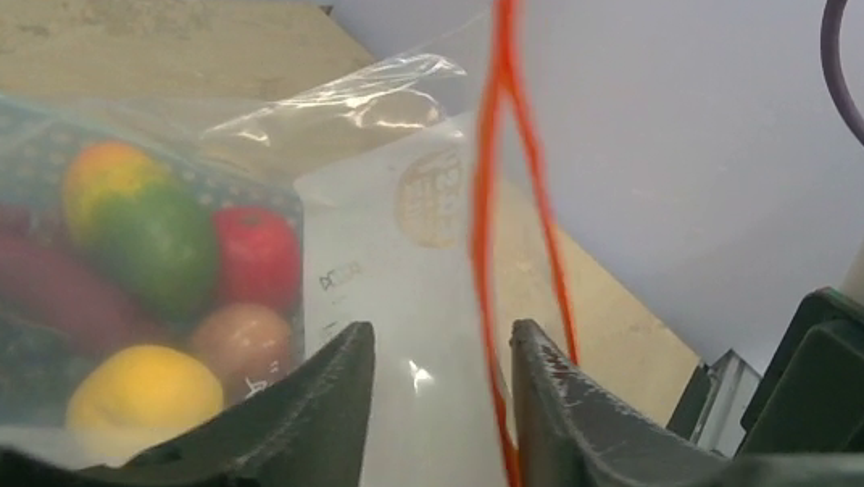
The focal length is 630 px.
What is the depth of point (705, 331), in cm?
75.9
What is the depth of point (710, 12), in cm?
67.1
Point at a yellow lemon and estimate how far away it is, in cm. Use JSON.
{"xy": [147, 394], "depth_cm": 28.0}
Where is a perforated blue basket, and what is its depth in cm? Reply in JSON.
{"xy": [13, 370], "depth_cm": 29.9}
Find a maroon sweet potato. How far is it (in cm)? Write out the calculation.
Position in the image: (21, 276)
Opposite edges: (48, 327), (83, 263)
Size in pixels = √((83 − 48)² + (327 − 263)²) = 73 px
Real size ≈ 3.6 cm
Distance from the camera = focal length × real size ÷ size in pixels = 630 × 3.6 ÷ 73 = 31.1 cm
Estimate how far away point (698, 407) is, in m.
0.65
